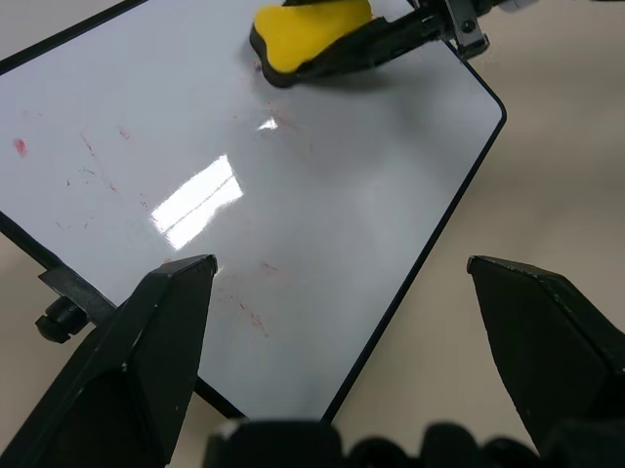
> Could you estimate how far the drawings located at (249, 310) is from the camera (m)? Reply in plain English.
The range from the camera to the drawings located at (249, 310) is 0.154 metres.
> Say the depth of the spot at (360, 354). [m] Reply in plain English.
The spot at (360, 354) lies at roughly 0.166 metres from the camera.
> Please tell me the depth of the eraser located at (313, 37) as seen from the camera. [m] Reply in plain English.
In camera coordinates, the eraser located at (313, 37) has a depth of 0.186 metres.
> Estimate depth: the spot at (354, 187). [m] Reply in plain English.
The depth of the spot at (354, 187) is 0.192 metres.
